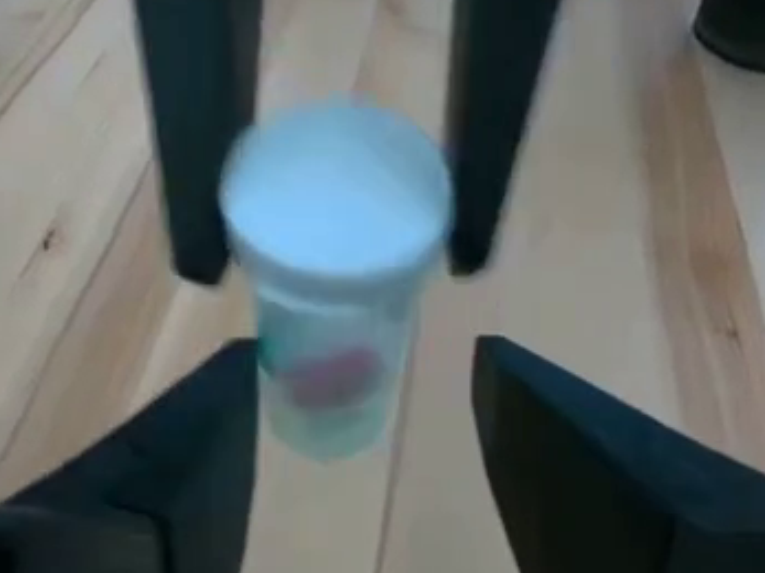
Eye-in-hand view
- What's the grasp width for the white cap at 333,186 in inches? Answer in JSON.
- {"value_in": 1.0}
